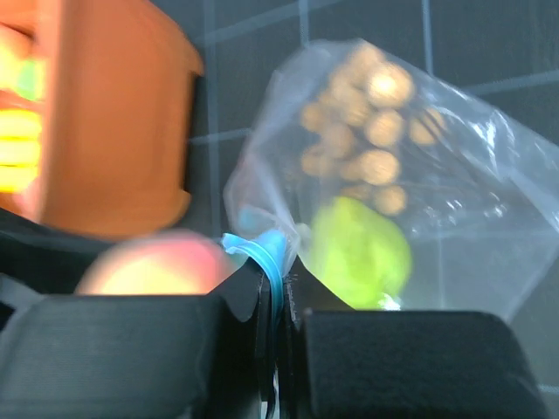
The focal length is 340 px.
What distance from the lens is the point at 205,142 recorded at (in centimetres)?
36.7

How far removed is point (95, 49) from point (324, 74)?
184mm

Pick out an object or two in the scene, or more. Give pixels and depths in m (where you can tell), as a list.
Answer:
- zipper (261, 249)
- zip-top bag (453, 175): 0.261 m

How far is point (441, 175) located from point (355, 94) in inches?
3.90

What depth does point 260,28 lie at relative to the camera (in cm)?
33.8

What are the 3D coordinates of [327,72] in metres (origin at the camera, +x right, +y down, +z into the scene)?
(0.042, -0.123, 0.306)

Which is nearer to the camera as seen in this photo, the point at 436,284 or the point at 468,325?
the point at 468,325

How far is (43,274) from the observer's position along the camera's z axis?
17.6 cm

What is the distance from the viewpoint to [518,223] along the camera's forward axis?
242 mm

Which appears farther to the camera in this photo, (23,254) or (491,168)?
(491,168)

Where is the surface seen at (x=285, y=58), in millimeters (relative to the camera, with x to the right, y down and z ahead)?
(4, -144, 326)

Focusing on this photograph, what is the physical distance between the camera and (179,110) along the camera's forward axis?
1.102 ft

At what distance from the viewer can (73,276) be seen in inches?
7.15

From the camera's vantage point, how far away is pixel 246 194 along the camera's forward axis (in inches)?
13.45

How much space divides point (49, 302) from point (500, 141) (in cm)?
28.7

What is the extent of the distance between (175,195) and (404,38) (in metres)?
0.254

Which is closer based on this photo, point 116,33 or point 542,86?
point 542,86

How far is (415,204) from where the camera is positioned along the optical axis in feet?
0.892
